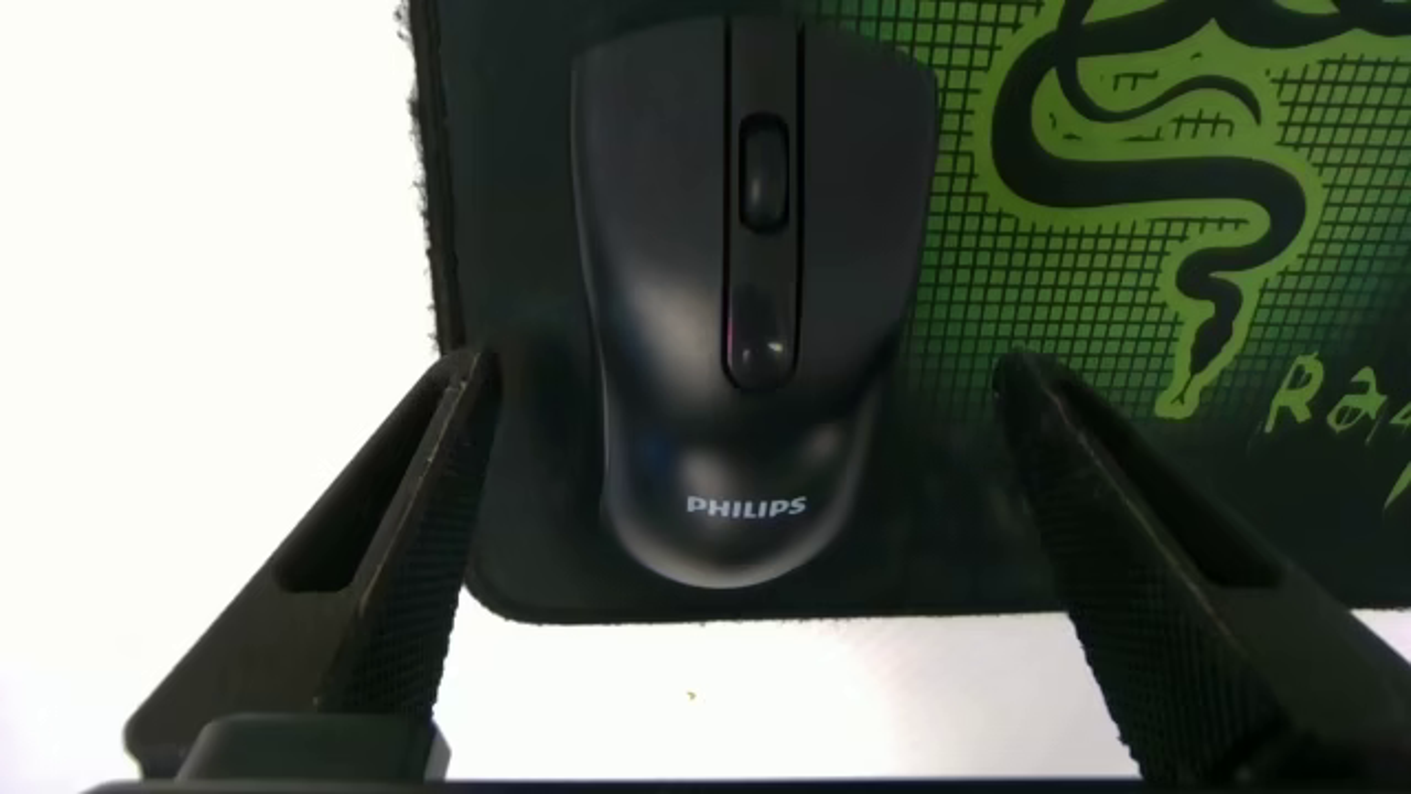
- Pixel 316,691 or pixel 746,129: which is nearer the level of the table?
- Pixel 746,129
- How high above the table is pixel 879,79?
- 3.1 centimeters
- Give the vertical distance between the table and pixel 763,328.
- 4.0 centimeters
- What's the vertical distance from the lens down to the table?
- 14.0 centimeters
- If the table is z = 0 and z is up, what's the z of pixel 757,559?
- 3.7 centimeters
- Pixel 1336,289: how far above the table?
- 0.0 centimeters
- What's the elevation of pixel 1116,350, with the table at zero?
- 0.0 centimeters
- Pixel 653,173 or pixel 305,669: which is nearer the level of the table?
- Pixel 653,173
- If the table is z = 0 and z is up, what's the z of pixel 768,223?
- 3.8 centimeters
